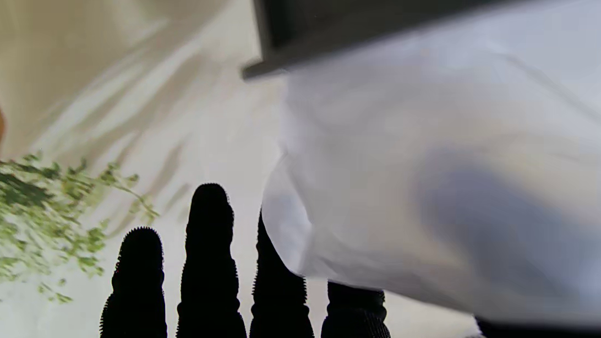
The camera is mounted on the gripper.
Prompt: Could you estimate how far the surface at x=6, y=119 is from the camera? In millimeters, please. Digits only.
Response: 215

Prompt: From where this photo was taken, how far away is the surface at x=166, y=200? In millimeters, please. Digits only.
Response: 263

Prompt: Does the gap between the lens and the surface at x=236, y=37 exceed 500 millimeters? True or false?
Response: false

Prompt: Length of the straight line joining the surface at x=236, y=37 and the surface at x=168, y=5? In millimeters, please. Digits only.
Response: 62

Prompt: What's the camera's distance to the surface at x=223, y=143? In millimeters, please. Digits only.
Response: 282

